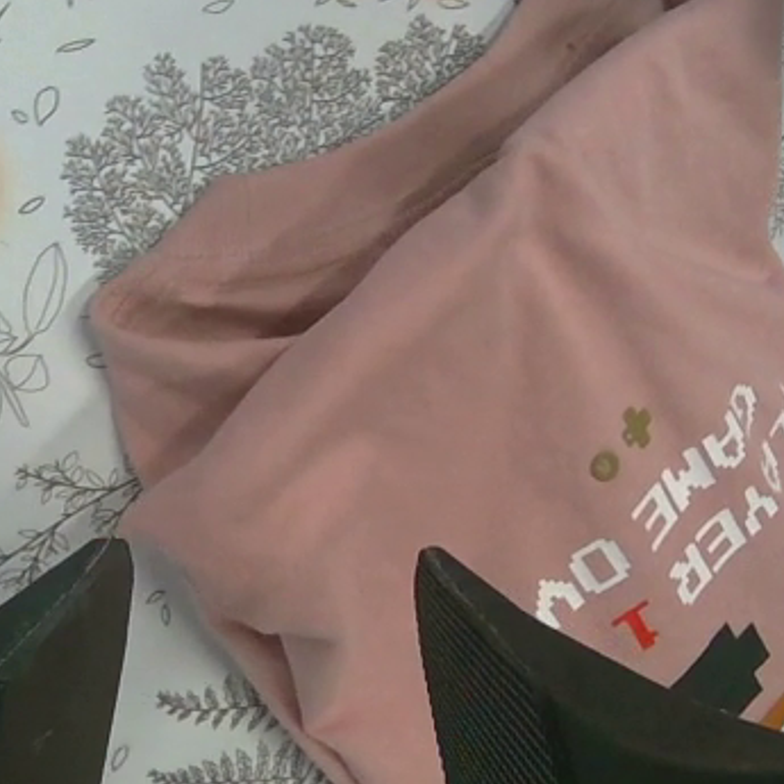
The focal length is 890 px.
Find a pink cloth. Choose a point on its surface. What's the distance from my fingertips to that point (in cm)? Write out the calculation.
Where the fingertips would meet: pixel (264, 563), depth ≈ 14.9 cm
Pink cloth: pixel (541, 357), depth ≈ 20.4 cm
Forward = object depth - fingertip depth = 20.4 - 14.9 = 5.5 cm
Right of the fingertips ≈ 6.3 cm
Down from the fingertips ≈ -4.0 cm
Total distance = sqrt(forward^2 + right^2 + down^2) = sqrt(5.5^2 + 6.3^2 + (-4.0)^2) = 9.3 cm
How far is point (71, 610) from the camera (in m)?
0.112
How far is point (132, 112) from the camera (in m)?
0.202
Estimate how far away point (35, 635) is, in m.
0.101
